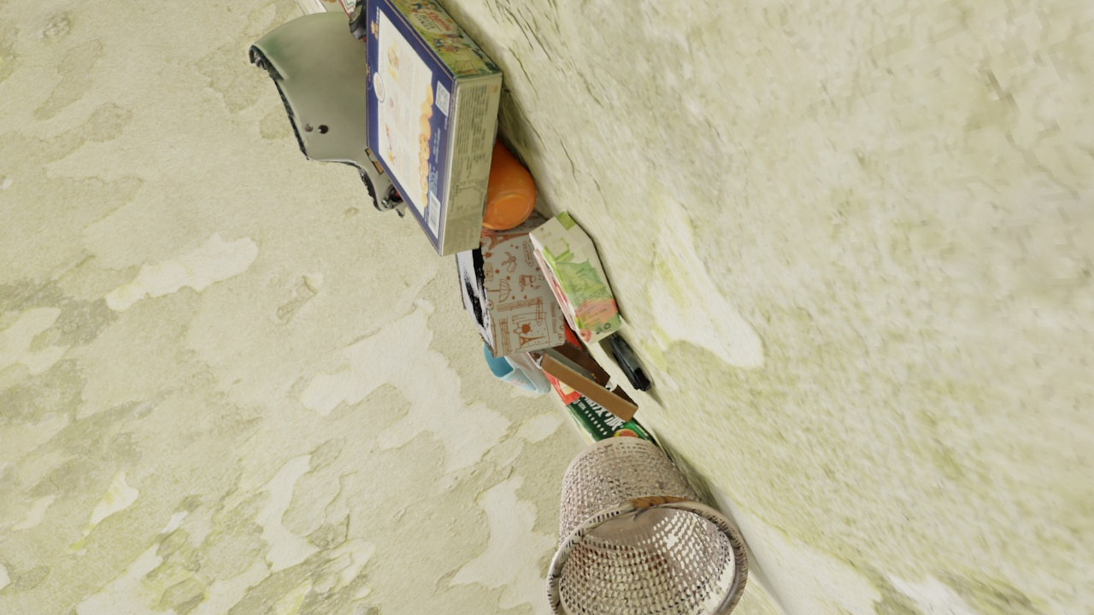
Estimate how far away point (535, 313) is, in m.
0.795
